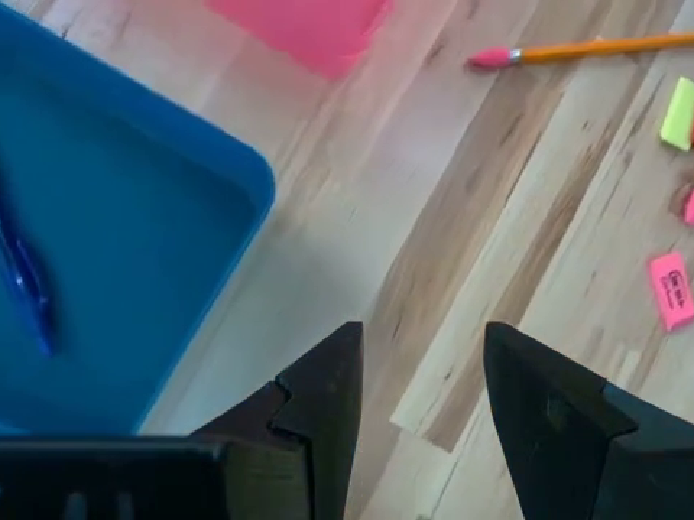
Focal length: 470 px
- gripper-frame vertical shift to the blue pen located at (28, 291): 3.6 cm down
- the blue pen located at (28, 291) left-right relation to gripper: left
